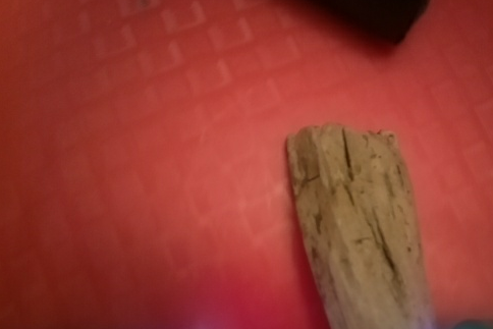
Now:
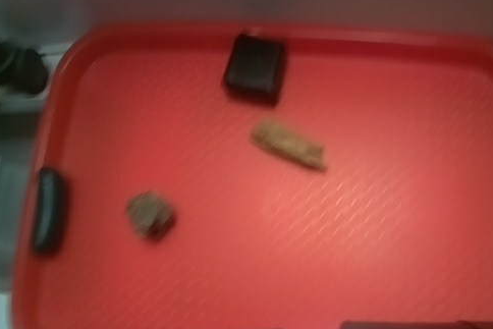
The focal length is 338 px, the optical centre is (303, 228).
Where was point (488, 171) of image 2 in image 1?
out of view
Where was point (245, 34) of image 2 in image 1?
out of view
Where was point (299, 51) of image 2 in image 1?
out of view
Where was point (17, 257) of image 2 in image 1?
out of view
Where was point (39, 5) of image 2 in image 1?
out of view
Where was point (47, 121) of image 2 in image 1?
out of view
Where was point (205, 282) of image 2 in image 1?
out of view
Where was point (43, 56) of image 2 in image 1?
out of view
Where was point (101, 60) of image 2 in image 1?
out of view
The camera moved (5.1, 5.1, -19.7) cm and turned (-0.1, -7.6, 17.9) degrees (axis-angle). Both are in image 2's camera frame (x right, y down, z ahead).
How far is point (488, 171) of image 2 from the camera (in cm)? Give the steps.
Same point in image 1: out of view, so can't triangulate
Depth by eye ≈ 26.5 cm
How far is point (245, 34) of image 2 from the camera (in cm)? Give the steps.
Same point in image 1: out of view, so can't triangulate
Depth by eye ≈ 27.3 cm
